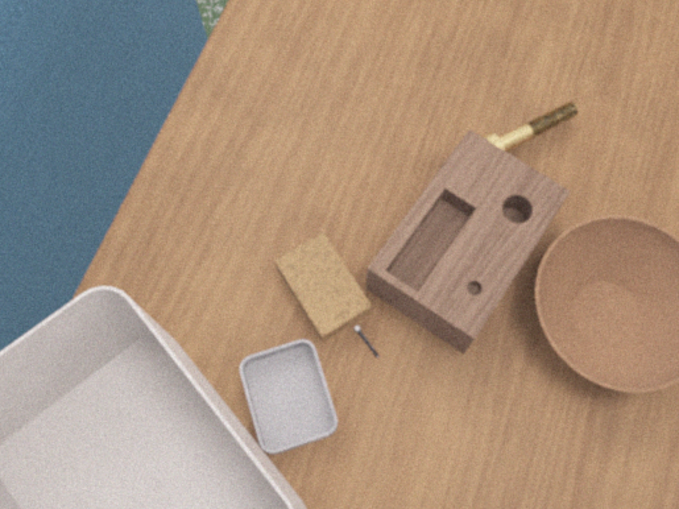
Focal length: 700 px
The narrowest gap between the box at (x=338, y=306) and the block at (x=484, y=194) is 7 mm.
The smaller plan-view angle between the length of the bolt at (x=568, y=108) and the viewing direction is 64 degrees.
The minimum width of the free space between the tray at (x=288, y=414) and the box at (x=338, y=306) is 9 mm.
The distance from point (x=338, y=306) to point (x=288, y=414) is 98 mm.
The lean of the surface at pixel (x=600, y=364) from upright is 48 degrees.
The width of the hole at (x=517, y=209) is 26 mm.
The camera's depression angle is 70 degrees.
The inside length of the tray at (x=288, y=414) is 77 mm.
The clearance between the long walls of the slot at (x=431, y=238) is 32 mm.
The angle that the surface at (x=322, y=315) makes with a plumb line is 90 degrees.
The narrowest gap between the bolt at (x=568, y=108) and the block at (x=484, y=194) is 7 mm.
